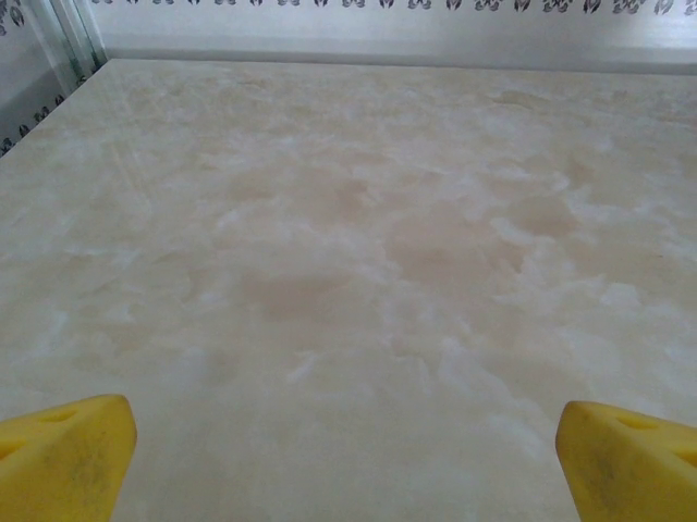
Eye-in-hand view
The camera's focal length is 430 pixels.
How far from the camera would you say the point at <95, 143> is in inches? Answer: I'd estimate 11.9 in.
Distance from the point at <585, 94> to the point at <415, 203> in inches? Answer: My estimate is 8.2 in.
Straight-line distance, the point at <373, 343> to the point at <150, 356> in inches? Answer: It's about 3.8 in.
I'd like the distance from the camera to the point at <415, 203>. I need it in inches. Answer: That's 9.9 in.
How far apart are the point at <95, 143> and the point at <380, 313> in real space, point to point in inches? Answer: 9.6 in
